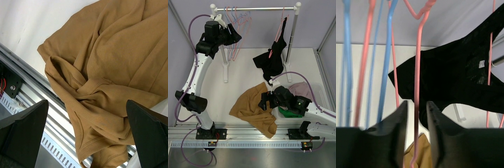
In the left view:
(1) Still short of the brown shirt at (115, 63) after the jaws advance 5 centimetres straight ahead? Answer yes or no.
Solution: Yes
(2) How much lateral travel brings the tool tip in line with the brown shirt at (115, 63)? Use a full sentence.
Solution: The off-center distance of the brown shirt at (115, 63) from the gripper centerline is 0.057 metres right.
